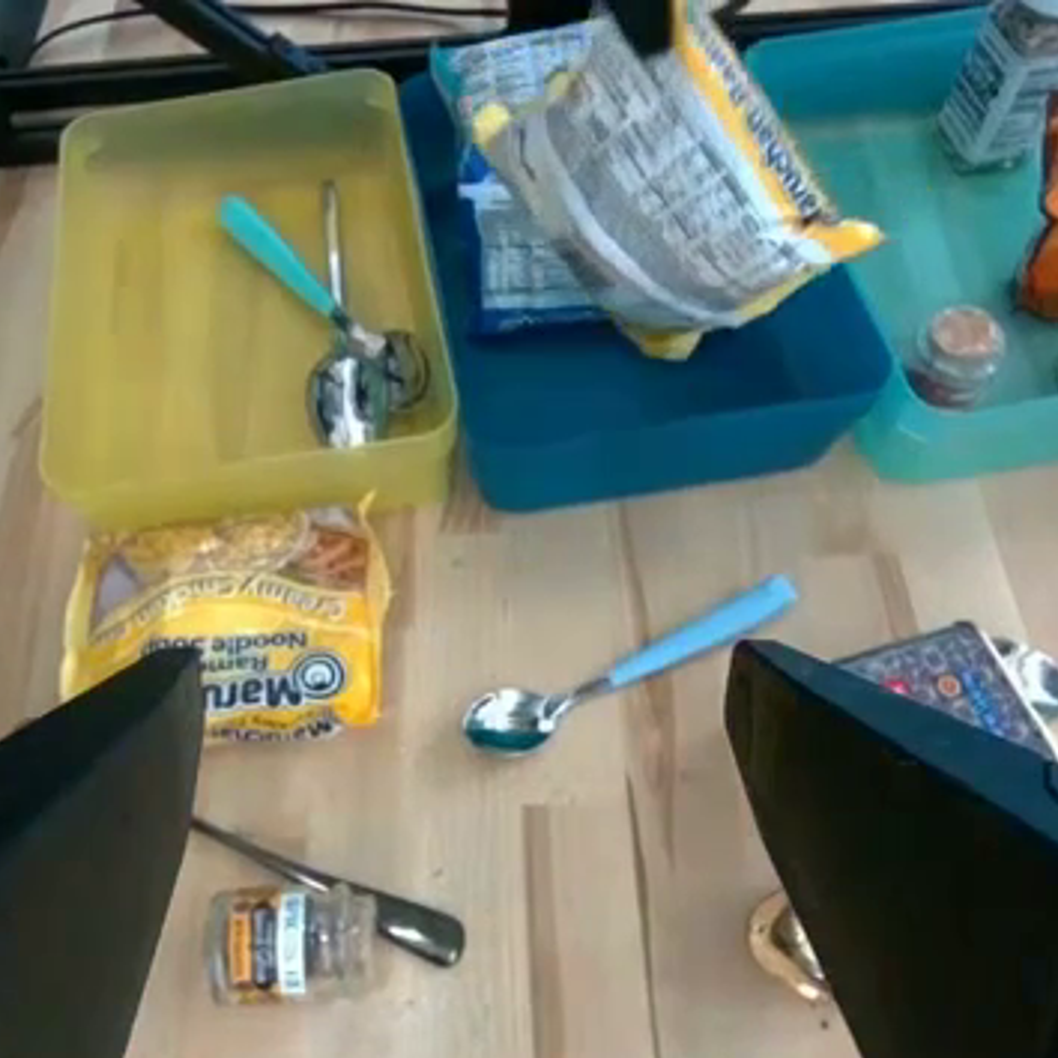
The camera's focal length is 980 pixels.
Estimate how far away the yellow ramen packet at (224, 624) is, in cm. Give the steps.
Real size ≈ 13.6 cm
Edge pixels: (67, 624), (381, 624)
Size in pixels = 381 − 67 = 314 px
Distance = focal length × real size / size in pixels = 980 × 13.6 / 314 = 42.4 cm
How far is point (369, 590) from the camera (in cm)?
41.4
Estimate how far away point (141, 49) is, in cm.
66.6
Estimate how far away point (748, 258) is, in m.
0.361
